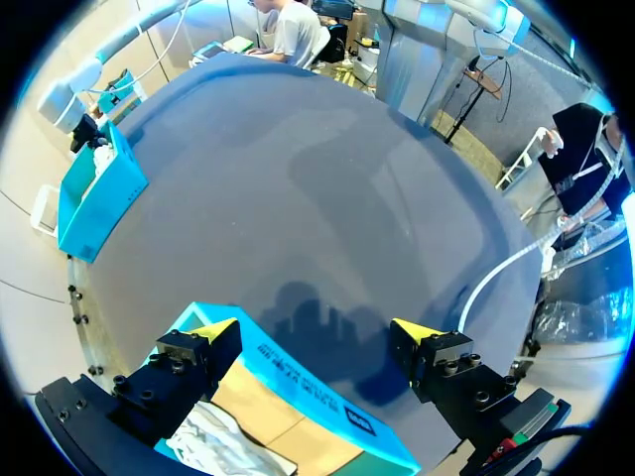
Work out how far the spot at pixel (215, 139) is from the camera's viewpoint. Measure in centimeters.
About 44.7 cm from the camera.
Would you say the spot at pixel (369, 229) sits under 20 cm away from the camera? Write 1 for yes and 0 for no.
0
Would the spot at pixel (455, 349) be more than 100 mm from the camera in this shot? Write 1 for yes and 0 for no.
0
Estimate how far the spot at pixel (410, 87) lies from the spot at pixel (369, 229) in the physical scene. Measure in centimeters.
About 71.7 cm apart.
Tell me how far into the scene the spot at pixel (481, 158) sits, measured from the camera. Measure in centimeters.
I'd say 150.7 cm.
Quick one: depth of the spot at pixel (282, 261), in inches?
About 13.9 in.
